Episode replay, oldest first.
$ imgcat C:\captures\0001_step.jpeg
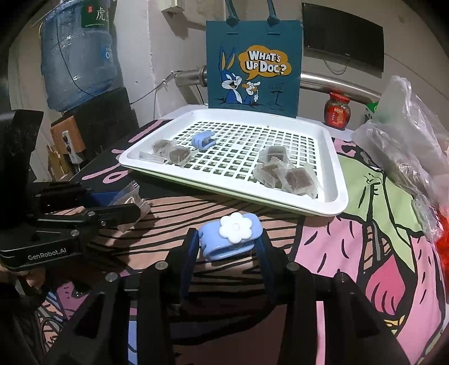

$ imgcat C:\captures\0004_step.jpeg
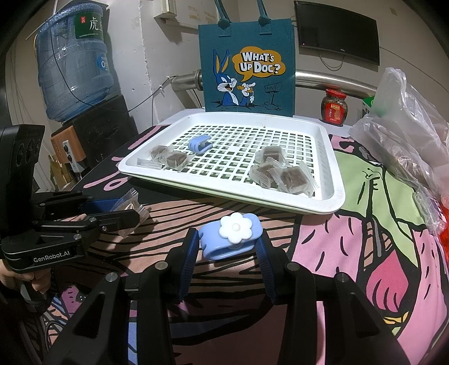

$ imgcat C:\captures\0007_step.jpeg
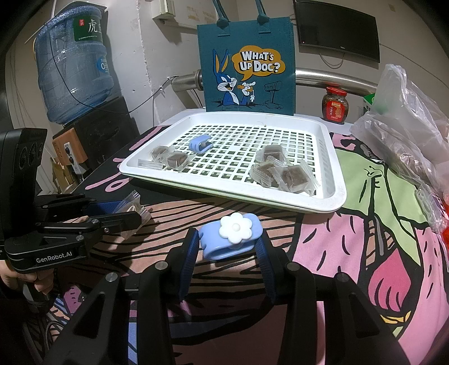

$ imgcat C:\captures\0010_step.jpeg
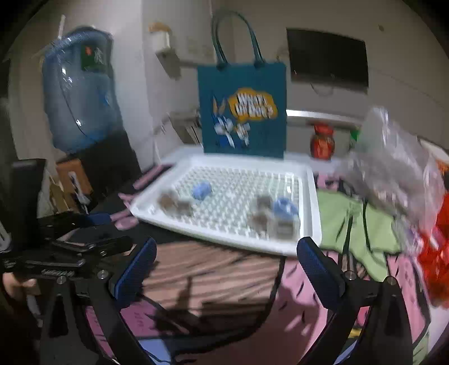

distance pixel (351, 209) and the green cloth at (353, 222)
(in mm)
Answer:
39
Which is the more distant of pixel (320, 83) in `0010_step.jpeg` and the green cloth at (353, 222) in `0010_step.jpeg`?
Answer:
pixel (320, 83) in `0010_step.jpeg`
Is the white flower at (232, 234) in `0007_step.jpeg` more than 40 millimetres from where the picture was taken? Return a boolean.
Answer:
True
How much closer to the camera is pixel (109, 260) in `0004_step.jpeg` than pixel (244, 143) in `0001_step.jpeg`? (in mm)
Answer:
143
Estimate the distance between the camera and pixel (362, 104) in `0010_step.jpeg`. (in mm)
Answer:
1075
